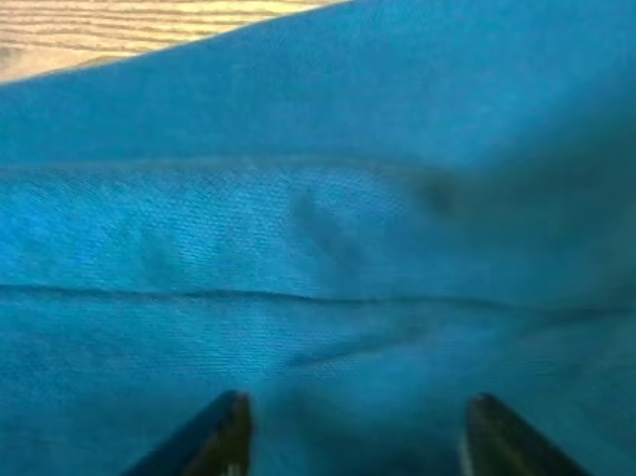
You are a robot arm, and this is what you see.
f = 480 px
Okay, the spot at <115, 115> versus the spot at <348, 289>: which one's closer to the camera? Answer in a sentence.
Pretty sure it's the spot at <348, 289>.
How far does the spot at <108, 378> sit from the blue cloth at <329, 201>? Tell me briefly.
Best guess: 11.4 centimeters.
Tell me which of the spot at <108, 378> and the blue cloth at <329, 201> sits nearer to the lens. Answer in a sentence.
Pretty sure it's the blue cloth at <329, 201>.
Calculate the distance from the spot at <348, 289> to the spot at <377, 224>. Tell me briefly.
Roughly 2.5 centimeters in a straight line.
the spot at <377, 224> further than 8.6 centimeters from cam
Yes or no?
Yes.
